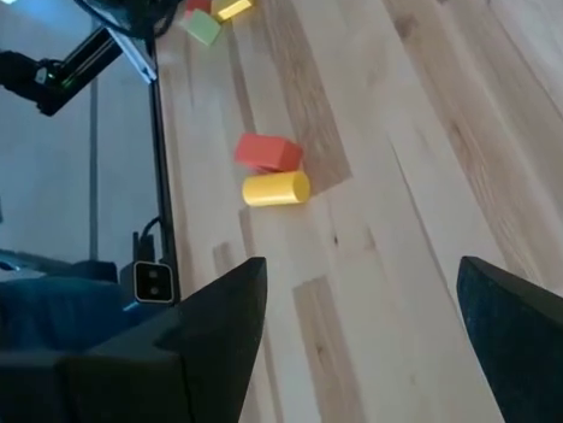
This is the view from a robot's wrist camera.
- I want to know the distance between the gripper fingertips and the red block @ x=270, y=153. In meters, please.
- 0.282 meters.
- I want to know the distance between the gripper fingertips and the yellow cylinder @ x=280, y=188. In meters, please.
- 0.261 meters.
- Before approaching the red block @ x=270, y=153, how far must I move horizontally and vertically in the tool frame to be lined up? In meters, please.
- Left 0.068 meters, then down 0.026 meters.
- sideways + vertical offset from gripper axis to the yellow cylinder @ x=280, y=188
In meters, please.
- Left 0.056 meters, then down 0.054 meters.
